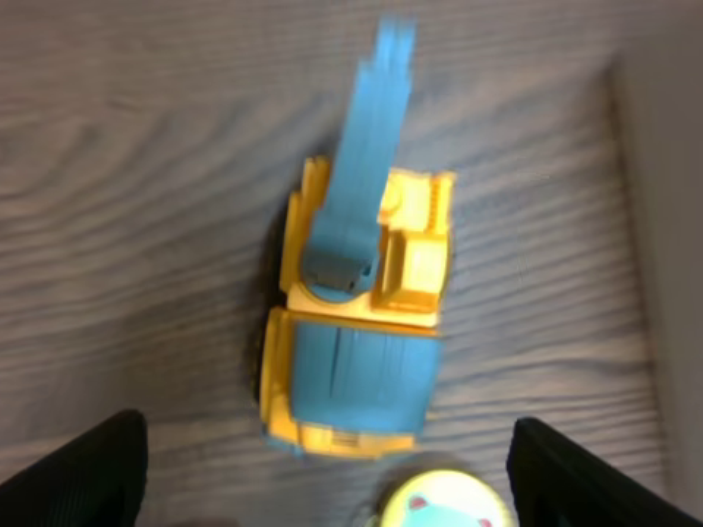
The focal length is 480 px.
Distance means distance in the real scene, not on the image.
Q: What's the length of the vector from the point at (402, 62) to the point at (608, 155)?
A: 13.1 centimetres
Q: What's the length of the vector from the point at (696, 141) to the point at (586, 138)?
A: 4.2 centimetres
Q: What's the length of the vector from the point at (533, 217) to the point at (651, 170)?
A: 4.8 centimetres
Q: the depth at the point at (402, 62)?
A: 12.0 centimetres
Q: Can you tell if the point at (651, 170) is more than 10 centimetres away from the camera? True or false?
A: True
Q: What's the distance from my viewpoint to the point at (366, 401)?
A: 12.6 centimetres
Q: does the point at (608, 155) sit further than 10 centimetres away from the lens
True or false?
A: True
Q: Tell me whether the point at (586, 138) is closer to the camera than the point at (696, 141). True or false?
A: False
